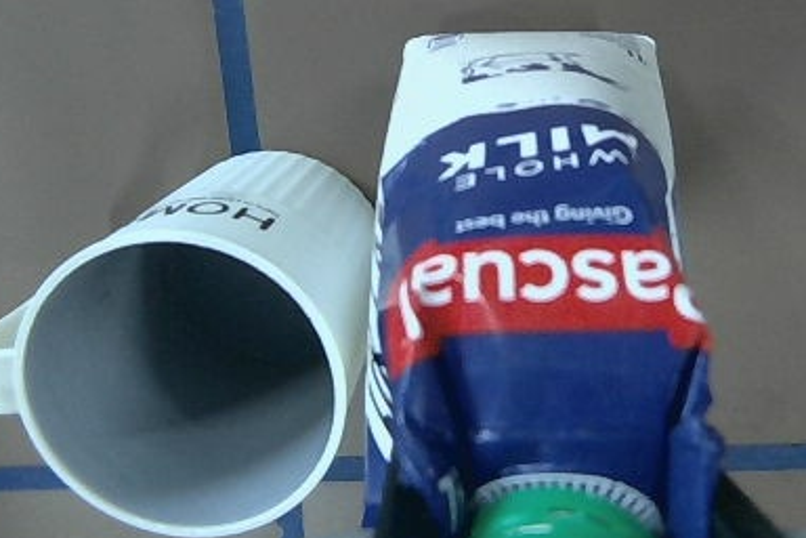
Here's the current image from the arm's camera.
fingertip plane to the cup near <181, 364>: 149 mm
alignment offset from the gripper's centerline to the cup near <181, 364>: left: 107 mm and down: 30 mm
